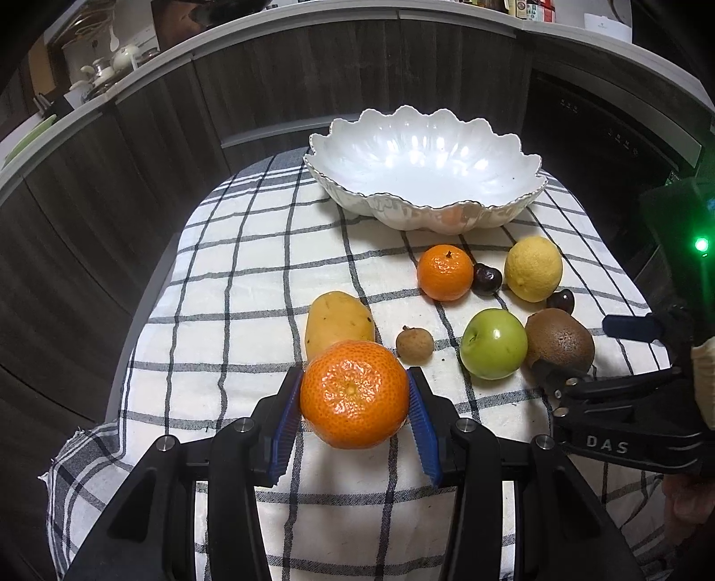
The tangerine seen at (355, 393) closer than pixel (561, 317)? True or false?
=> true
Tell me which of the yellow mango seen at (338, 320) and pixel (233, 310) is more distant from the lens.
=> pixel (233, 310)
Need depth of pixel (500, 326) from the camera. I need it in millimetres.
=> 156 mm
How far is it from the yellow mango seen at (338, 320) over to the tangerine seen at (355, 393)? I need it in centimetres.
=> 9.1 cm
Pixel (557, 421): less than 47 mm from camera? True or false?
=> false
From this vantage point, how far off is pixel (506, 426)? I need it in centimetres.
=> 15.7 cm
